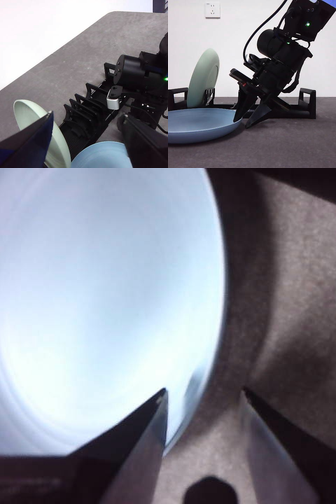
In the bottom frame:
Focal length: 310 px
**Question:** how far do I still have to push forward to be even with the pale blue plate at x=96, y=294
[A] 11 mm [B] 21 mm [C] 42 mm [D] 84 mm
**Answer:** C

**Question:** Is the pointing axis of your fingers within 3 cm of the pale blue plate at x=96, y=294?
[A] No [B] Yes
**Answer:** A

